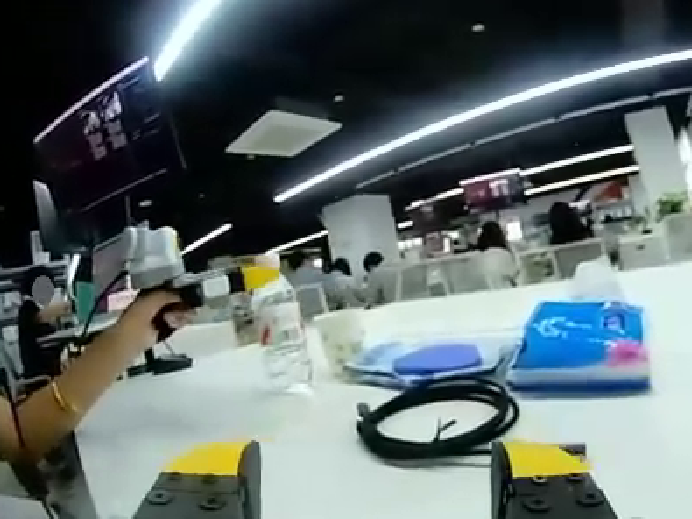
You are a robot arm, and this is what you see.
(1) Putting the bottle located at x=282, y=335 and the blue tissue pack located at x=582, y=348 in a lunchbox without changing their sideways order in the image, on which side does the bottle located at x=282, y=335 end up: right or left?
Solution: left
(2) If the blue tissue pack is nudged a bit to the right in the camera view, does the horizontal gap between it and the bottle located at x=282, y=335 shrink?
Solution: no
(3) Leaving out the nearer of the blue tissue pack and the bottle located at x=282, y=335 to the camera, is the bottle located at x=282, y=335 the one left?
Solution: yes
